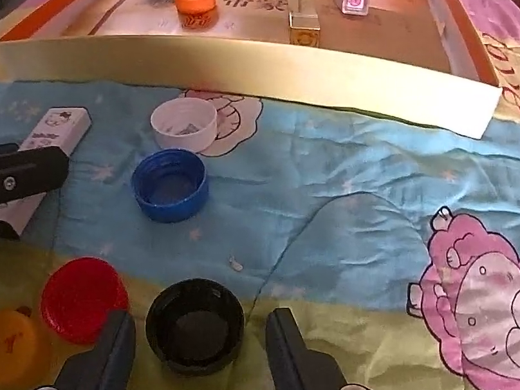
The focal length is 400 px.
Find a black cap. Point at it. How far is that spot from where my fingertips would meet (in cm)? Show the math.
Where the fingertips would meet: at (207, 327), depth: about 12.9 cm
Black cap: at (195, 334), depth: about 12.5 cm
Forward = object depth - fingertip depth = 12.5 - 12.9 = -0.4 cm
Right of the fingertips: about -0.4 cm
Down from the fingertips: about 0.1 cm
Total distance = sqrt(forward^2 + right^2 + down^2) = sqrt((-0.4)^2 + (-0.4)^2 + 0.1^2) = 0.6 cm
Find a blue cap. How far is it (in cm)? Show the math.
Position in the image: (170, 186)
Edges: (135, 200), (206, 171)
Size in pixels = sqrt((206 - 135)^2 + (200 - 171)^2) = 77 px
Actual size: about 3.0 cm
Distance from the camera = focal length * actual size / size in pixels = 400 * 3.0 / 77 = 15.6 cm
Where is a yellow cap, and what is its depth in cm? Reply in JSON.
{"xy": [9, 350], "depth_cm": 11.9}
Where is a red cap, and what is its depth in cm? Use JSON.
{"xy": [83, 302], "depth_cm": 13.1}
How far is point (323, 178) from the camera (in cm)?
16.1
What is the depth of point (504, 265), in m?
0.12
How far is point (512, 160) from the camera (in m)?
0.16
